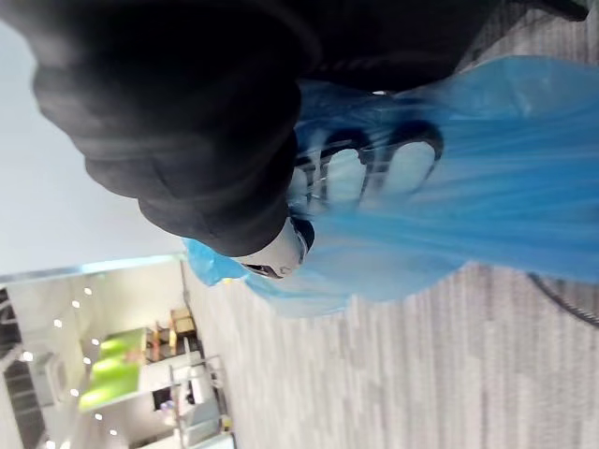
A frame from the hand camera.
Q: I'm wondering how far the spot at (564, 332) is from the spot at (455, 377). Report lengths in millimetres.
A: 279 mm
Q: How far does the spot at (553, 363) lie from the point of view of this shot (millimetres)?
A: 483 mm
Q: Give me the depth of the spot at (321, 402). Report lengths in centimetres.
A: 132.5 cm
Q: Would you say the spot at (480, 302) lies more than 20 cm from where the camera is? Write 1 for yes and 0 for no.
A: 1
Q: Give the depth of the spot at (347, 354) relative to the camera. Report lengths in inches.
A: 41.9 in
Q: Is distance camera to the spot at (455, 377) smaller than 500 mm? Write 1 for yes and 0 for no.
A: 0
